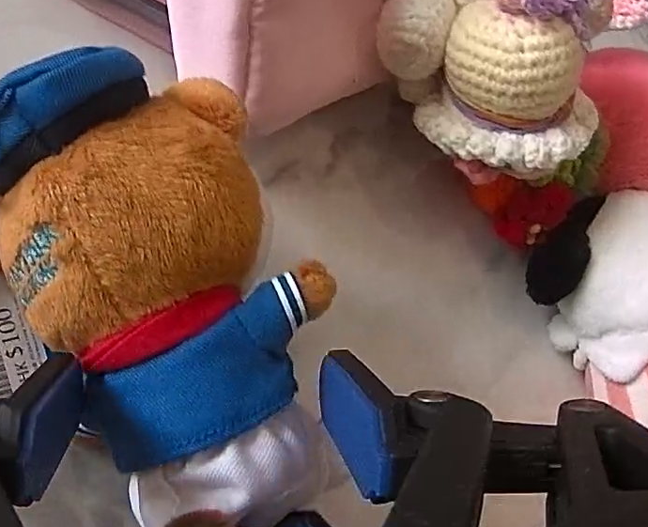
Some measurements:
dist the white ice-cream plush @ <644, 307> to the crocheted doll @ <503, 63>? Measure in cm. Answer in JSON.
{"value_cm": 11.1}
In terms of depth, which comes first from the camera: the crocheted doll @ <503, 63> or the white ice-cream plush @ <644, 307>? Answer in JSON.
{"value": "crocheted doll"}
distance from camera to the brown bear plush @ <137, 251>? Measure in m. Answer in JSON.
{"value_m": 0.140}
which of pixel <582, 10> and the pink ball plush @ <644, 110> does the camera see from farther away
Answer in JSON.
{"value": "pink ball plush @ <644, 110>"}
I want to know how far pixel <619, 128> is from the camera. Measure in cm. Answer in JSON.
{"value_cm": 27.1}
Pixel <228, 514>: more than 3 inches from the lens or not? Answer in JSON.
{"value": true}
